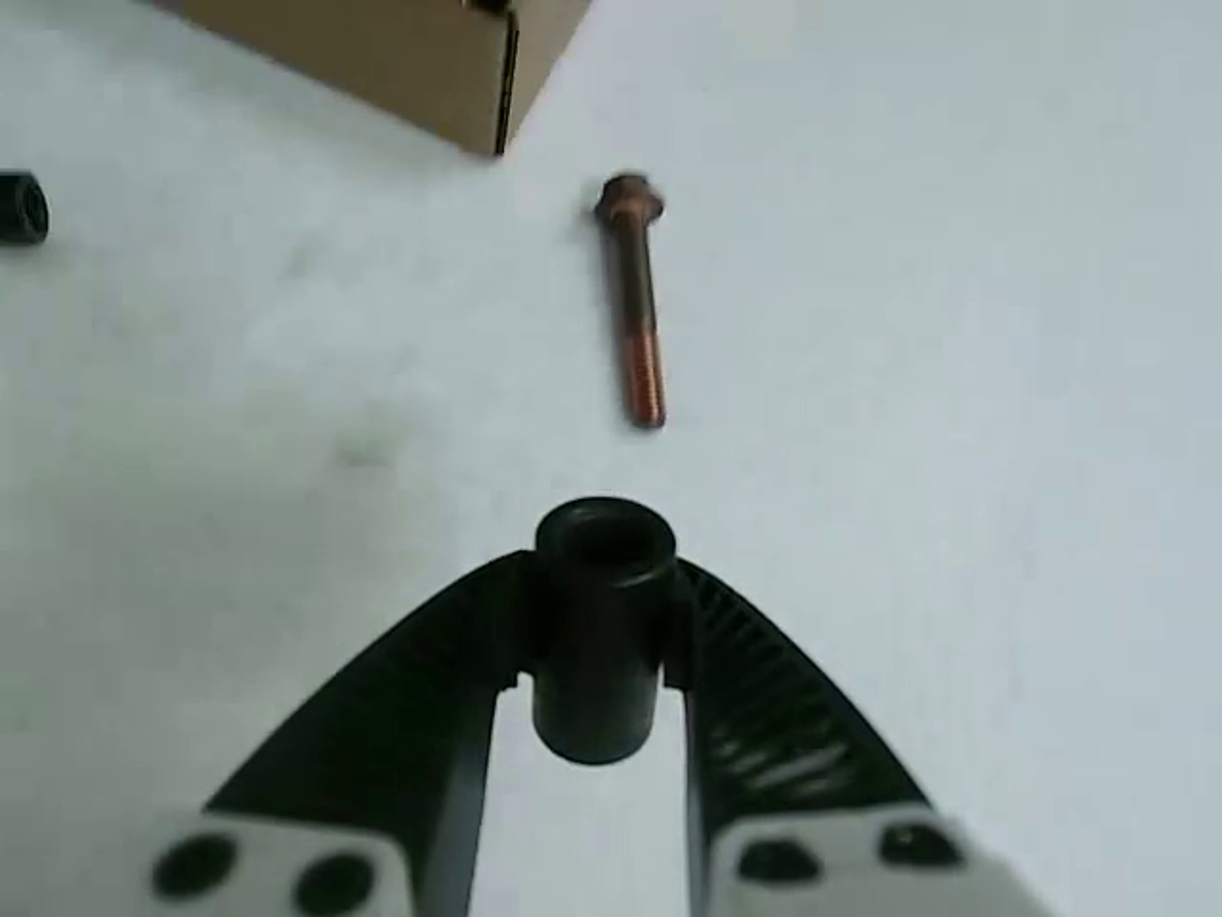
In the real world, how wide is the short black cylindrical sleeve @ column 604, row 658? Measure in millimetres. A rough figure will do. Format: JSON
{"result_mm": 22}
Give me the range from the camera to the short black cylindrical sleeve @ column 604, row 658. Measure in millimetres. A rough figure will do. Format: JSON
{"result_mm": 126}
Tell me the actual length of the short black cylindrical sleeve @ column 604, row 658. Measure in millimetres. A rough figure will do. Format: JSON
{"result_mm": 43}
